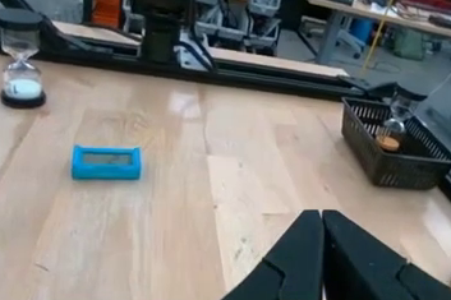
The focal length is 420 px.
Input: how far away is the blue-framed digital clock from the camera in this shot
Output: 39.3 centimetres
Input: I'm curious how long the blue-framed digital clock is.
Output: 6.0 centimetres
